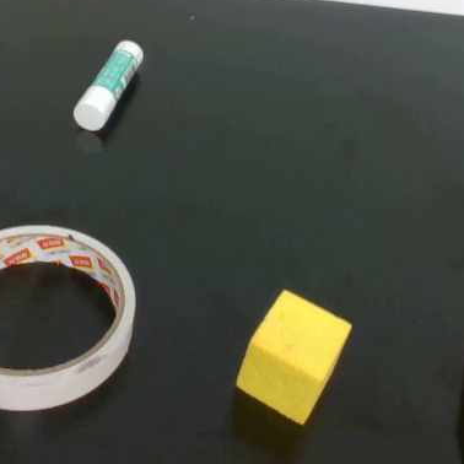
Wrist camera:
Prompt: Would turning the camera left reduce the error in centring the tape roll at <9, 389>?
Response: yes

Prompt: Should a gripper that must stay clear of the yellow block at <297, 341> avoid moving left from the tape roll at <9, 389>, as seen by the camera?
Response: no

